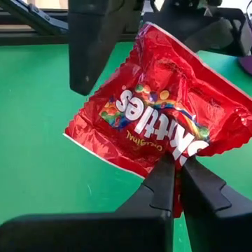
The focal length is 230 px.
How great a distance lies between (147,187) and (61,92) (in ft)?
1.07

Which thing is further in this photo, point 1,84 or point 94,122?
point 1,84

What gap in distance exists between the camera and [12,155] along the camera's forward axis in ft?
1.02

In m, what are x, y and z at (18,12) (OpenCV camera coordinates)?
(-0.159, -0.168, 0.361)

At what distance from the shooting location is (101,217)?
3.7cm

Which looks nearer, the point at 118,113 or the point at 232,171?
the point at 118,113

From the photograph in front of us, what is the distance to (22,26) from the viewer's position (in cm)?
41.2

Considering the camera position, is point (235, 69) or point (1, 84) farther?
point (235, 69)

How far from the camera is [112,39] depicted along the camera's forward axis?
0.356 feet

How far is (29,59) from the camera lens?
0.40 metres

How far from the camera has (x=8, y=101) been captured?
0.35 metres

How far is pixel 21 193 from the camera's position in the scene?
289 millimetres

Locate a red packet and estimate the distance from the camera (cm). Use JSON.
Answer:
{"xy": [164, 122], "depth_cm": 10.8}

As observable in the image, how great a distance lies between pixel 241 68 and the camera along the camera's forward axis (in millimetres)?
470

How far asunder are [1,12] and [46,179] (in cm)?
30.2

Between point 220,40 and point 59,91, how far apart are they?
280 millimetres

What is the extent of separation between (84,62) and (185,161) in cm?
6.3

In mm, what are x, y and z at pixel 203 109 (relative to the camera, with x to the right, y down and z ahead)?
(38, -8, 105)
